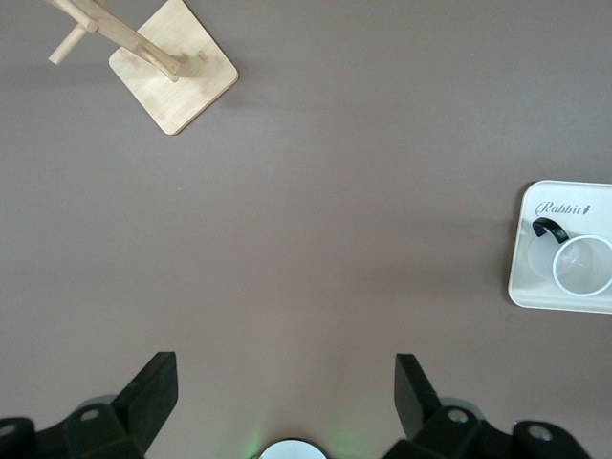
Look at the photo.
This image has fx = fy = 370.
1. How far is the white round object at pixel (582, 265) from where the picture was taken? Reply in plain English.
Estimated at 624 millimeters.
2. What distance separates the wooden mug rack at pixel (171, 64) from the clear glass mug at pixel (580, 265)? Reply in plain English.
Roughly 751 millimeters in a straight line.
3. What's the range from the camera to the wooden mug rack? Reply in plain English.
The depth is 572 millimeters.
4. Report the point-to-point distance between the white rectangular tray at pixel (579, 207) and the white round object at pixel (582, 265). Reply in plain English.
About 98 millimeters apart.
